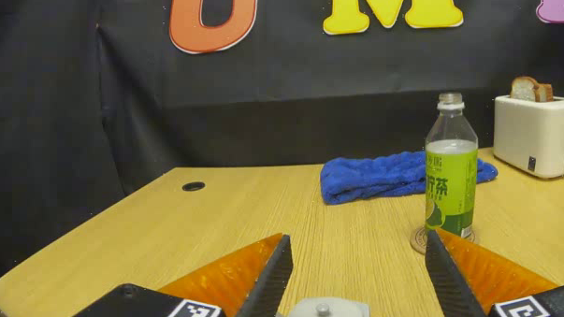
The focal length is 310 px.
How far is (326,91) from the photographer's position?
2.140 feet

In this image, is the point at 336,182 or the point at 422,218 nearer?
the point at 422,218

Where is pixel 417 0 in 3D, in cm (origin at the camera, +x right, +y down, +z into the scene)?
(29.3, -40.7, 53.6)

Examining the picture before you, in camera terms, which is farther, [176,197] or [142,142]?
[142,142]

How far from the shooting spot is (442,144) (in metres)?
0.265

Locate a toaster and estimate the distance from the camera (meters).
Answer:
(542, 133), 0.360 meters

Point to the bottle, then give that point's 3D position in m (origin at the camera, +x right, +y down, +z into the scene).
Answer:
[450, 172], at (0.165, 0.020, 0.263)

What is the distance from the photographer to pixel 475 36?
514mm

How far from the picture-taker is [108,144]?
2.643ft

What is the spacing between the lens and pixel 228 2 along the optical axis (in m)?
0.675

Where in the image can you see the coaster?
[420, 238]

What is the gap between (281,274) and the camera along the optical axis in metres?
0.132

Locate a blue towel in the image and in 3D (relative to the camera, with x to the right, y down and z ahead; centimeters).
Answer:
(375, 176), at (16.3, 3.8, 51.0)

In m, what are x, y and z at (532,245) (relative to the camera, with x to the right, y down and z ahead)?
(0.284, 0.136, 0.252)

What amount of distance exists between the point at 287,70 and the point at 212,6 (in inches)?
11.92

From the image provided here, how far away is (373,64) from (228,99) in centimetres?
36.2

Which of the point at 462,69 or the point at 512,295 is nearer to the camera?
the point at 512,295

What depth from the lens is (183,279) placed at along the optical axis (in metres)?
0.109

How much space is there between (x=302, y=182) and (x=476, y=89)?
1.502 feet

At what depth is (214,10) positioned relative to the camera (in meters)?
0.689

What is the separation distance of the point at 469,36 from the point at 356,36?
265 millimetres
